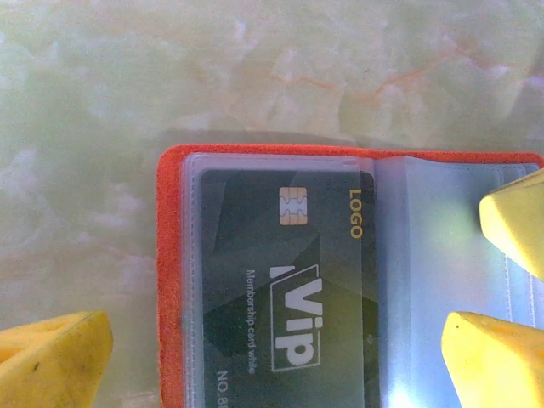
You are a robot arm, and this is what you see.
measured distance pixel column 54, row 149 to the orange-red card holder located at column 172, row 280: 5.5 centimetres.
farther object (pixel column 491, row 330 | the orange-red card holder located at column 172, row 280): The orange-red card holder located at column 172, row 280.
pixel column 223, row 286 camera depth: 10.1 centimetres.
pixel column 54, row 149 depth: 10.3 centimetres.
